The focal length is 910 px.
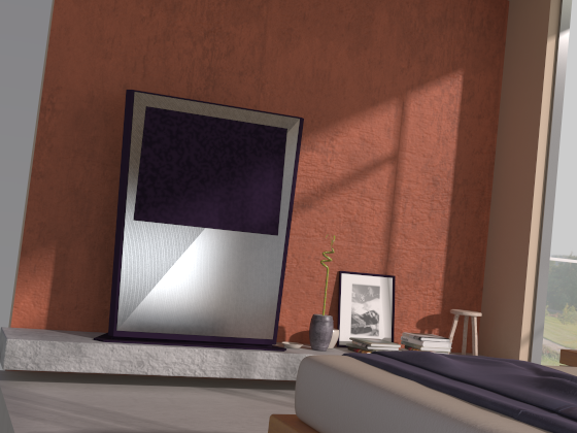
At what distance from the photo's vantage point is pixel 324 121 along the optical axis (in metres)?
6.75

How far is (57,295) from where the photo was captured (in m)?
6.12

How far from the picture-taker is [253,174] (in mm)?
6130

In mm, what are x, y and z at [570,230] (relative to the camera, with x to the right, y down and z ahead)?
(7157, 363, 22791)

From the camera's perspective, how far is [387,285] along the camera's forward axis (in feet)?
22.7

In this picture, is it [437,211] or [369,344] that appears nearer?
[369,344]

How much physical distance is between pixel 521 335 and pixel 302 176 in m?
2.00

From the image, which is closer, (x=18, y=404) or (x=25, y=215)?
(x=18, y=404)

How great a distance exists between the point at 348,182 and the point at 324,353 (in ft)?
4.34

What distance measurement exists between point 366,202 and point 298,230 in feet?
1.91

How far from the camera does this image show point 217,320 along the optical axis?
599cm

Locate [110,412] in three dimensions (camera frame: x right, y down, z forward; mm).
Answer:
(-934, 1035, 4981)

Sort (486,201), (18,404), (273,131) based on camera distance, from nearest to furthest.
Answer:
(18,404), (273,131), (486,201)

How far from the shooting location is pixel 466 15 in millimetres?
7156

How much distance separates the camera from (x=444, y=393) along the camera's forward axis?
289 cm

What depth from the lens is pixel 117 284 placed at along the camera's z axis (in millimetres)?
5793

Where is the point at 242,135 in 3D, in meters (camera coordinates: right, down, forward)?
(-0.30, -0.54, 6.12)

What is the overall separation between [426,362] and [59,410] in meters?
2.32

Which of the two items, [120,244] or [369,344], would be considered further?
[369,344]

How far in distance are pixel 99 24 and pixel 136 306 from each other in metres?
1.91

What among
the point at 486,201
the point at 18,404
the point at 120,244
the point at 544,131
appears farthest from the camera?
the point at 486,201

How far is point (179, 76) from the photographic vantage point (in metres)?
6.38

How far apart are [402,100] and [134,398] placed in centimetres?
303
